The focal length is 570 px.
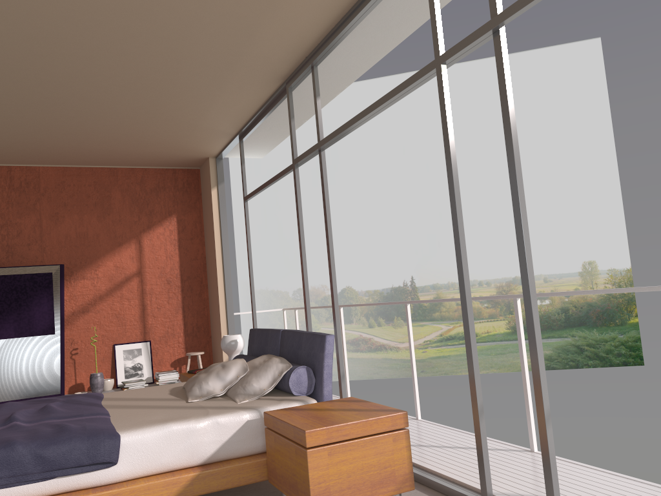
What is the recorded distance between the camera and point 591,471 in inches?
127

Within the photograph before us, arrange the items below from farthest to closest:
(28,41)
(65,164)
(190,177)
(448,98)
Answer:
1. (190,177)
2. (65,164)
3. (28,41)
4. (448,98)

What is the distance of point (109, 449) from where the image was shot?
292 centimetres

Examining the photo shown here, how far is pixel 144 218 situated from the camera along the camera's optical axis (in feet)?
25.2

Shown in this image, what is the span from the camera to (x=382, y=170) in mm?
24256

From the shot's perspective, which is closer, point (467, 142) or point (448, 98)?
point (448, 98)

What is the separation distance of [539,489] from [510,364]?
20.6 meters

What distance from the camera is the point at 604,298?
71.4ft

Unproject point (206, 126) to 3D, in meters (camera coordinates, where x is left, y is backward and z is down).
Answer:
(1.36, -6.31, -1.33)

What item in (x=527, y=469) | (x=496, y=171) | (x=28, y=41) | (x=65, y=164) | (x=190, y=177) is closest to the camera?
(x=527, y=469)

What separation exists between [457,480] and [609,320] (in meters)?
20.9

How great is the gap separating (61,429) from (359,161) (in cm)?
2219

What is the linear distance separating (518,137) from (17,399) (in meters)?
20.8

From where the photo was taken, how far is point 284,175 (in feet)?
18.0

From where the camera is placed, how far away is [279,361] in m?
3.82

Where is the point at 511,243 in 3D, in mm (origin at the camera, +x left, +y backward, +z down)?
(-7191, -22733, -167)

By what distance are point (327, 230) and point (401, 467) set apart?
2.19 metres

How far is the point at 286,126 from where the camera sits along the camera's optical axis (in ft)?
21.5

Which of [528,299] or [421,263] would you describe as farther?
[421,263]

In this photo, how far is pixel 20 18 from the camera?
3743 mm

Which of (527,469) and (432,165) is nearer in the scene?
(527,469)

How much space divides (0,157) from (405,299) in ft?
60.9

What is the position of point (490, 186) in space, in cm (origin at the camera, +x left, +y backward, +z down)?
(-647, -2308, -249)
